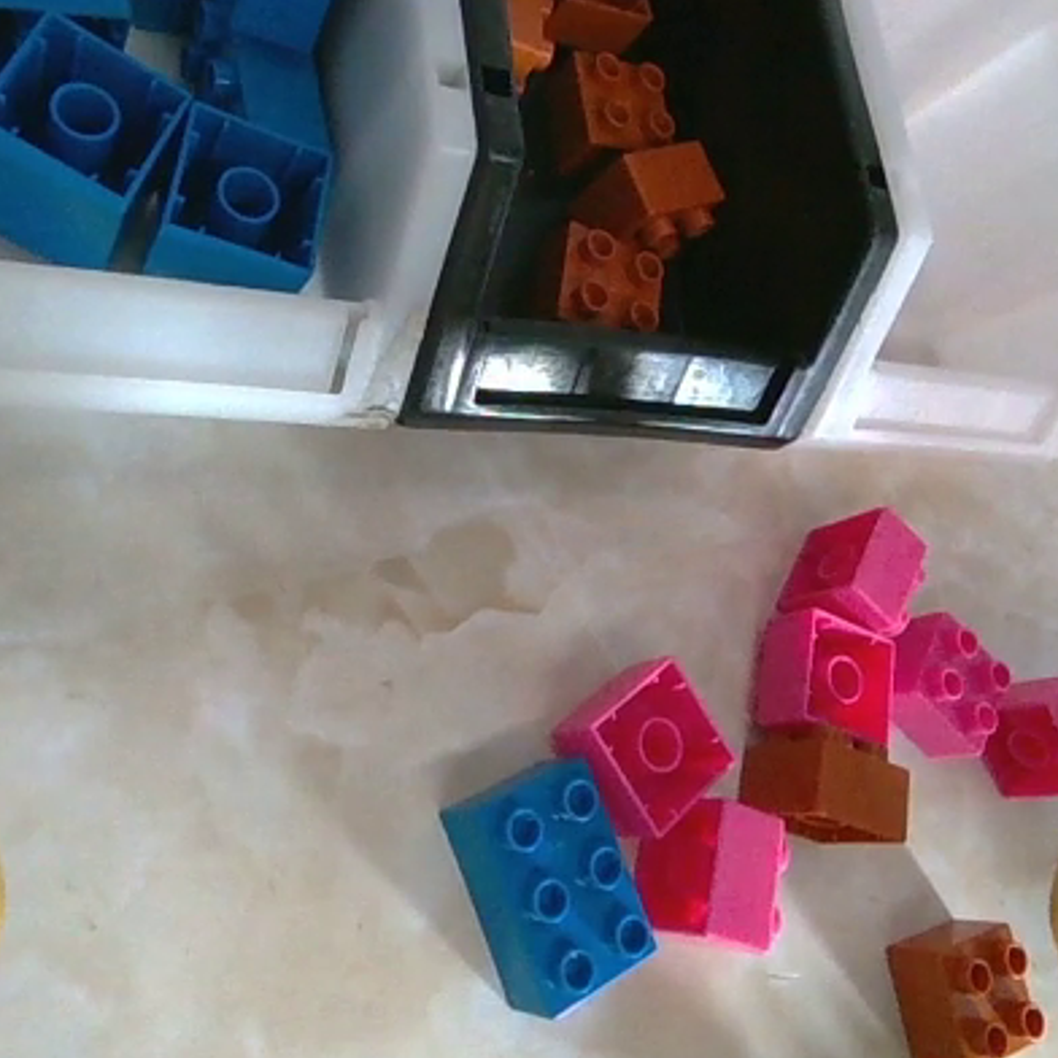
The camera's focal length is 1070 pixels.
Sweeping your gaze up the frame from its lower edge, which would you notice first, the blue brick located at <68, 152> or the blue lego located at <530, 840>?
Answer: the blue lego
Using column numbers that increase to the right, is the column of the pink lego located at <646, 732> the bigger number compared with the blue brick located at <68, 152>?
Answer: yes
Discarding the one that sits lower in the picture, which of the pink brick located at <824, 670> or the blue lego located at <530, 840> is kept?
Answer: the pink brick
If you removed whichever of the pink brick located at <824, 670> or the blue lego located at <530, 840> is further right in the image, which would remain?
Answer: the blue lego
To list the blue brick located at <68, 152> after the blue lego located at <530, 840> when naming things across the image from one edge to the other, which edge, right or left, do you begin at?
Answer: right
For a person standing where the camera is and facing the same way, which hand, right or left, is nearer to the pink brick located at <824, 670>?
Answer: right
